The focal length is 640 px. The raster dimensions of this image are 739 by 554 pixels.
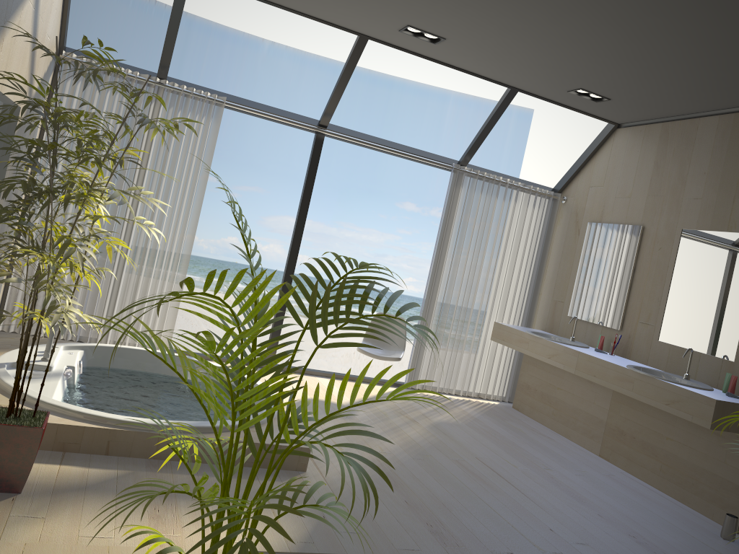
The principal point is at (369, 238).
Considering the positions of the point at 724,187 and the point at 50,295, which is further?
the point at 724,187

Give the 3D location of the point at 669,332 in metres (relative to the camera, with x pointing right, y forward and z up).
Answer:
(2.23, 4.75, -0.70)

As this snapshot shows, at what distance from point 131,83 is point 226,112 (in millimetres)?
10644

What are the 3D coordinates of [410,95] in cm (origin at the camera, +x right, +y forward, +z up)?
(105, 1616, 362)

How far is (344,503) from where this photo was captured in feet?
9.84

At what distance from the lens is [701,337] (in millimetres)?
4489

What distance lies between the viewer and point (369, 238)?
16094mm

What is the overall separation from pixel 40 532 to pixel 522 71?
418 cm

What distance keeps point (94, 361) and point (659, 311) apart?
13.5 feet

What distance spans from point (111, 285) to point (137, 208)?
2.03 ft

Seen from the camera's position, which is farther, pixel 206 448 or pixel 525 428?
pixel 525 428

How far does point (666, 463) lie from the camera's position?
4373 mm

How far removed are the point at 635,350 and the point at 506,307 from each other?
53.5 inches

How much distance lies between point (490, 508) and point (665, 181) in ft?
10.1

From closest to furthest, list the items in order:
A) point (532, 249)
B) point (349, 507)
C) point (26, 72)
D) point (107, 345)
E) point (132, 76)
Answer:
point (349, 507) → point (26, 72) → point (107, 345) → point (132, 76) → point (532, 249)

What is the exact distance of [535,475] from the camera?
4088mm

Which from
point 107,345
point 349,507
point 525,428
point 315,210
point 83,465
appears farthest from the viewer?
point 315,210

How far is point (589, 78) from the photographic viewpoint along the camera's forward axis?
4690 mm

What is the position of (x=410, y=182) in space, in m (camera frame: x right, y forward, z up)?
(1.05, 16.19, 1.41)

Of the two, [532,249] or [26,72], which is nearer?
[26,72]

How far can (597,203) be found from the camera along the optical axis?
5.77 m

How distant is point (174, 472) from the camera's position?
2.91 meters

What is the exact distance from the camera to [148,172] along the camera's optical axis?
194 inches
